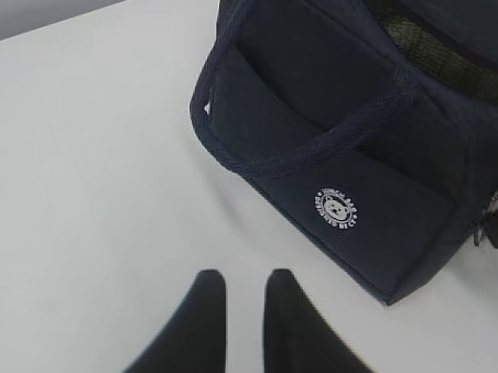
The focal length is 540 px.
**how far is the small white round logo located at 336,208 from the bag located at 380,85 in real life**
4.5 inches.

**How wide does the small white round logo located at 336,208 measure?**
1.3 inches.

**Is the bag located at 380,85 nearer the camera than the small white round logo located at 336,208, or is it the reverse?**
The bag.

